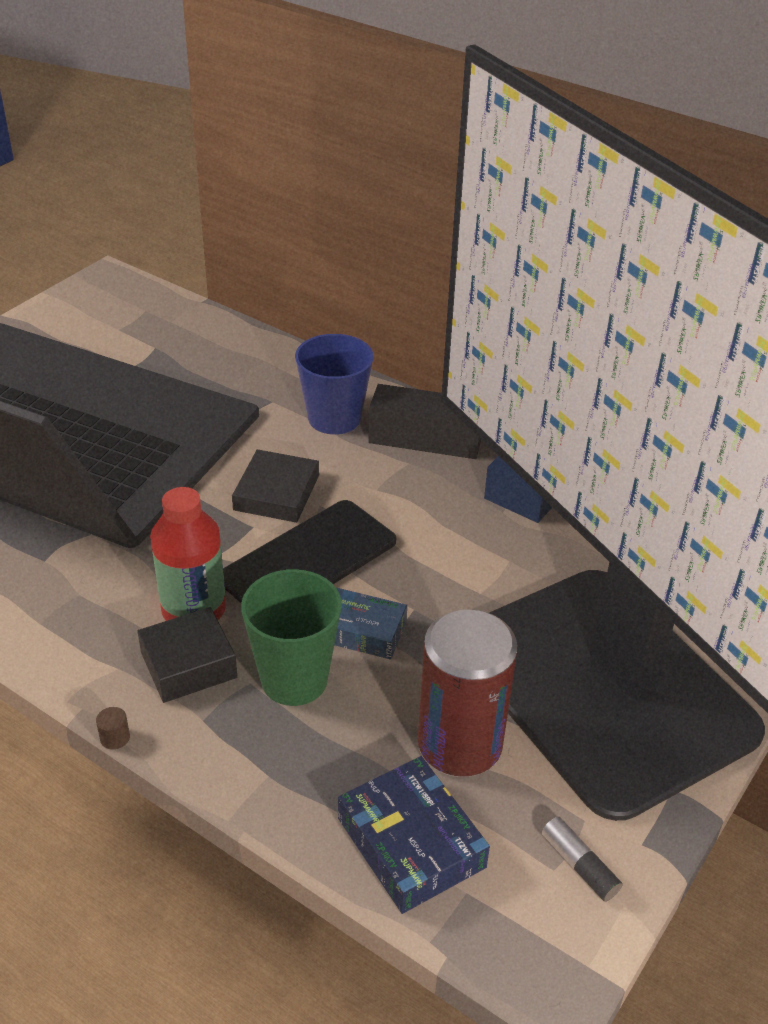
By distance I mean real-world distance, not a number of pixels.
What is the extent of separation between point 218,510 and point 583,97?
542 mm

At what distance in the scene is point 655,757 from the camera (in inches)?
36.11

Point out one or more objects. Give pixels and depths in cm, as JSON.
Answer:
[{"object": "phone", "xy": [315, 548], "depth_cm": 108.2}, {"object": "box", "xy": [412, 833], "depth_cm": 83.9}]

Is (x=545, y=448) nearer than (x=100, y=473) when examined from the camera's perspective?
Yes

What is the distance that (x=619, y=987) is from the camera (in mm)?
790

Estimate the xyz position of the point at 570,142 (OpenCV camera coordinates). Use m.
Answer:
(0.121, -0.240, 0.779)

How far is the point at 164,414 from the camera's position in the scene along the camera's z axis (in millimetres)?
1218

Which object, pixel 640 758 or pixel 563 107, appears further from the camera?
pixel 640 758

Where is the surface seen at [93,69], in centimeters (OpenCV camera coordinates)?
(-83.6, -127.4, 345.5)

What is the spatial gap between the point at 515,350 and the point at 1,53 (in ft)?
10.293

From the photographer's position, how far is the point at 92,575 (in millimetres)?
1062

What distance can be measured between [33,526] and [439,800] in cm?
48.0

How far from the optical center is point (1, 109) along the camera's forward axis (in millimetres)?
2932

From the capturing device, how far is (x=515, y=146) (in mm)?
832

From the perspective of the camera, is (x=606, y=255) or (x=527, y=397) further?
(x=527, y=397)

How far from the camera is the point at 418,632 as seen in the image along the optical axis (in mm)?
1021

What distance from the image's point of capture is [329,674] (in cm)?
98.4

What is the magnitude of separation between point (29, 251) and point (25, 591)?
72.57 inches
